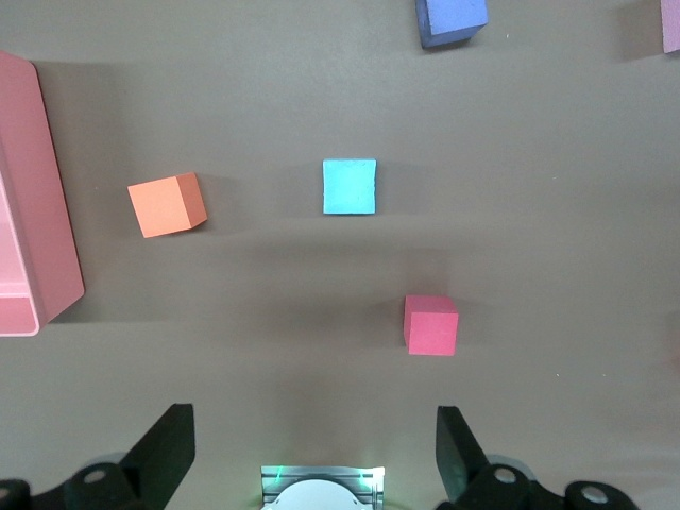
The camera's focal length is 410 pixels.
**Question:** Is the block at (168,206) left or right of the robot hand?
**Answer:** left

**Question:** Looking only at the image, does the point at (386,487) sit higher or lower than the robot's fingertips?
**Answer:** lower

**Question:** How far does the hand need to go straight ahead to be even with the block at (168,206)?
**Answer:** 31.6 centimeters

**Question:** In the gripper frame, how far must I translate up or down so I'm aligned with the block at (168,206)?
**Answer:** 9.6 centimeters up

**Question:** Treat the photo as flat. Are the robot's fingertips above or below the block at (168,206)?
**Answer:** below

